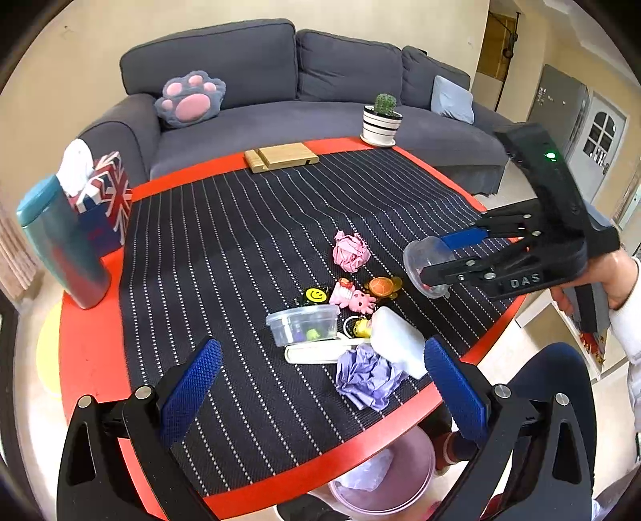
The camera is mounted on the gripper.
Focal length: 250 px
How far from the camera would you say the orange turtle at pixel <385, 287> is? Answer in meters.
0.247 meters
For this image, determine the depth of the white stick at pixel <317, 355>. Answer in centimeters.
19.8 centimeters
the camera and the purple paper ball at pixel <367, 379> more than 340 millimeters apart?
No
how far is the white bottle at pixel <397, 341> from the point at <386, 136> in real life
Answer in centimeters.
49.8 centimeters
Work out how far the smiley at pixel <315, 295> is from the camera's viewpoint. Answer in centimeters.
23.2 centimeters
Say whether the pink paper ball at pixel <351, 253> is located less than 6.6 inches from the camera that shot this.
No
